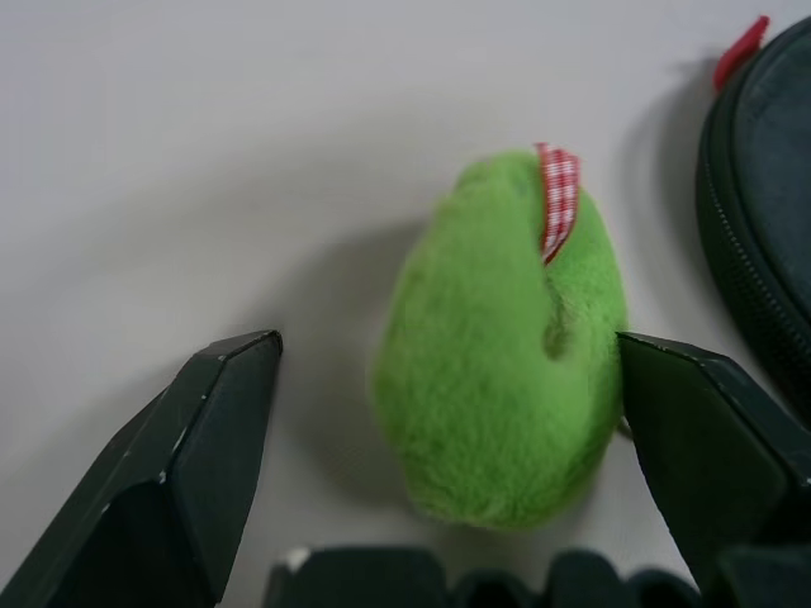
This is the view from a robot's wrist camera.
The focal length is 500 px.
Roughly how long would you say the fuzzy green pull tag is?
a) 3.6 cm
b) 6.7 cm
b
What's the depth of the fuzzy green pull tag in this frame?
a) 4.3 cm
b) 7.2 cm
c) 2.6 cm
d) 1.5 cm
b
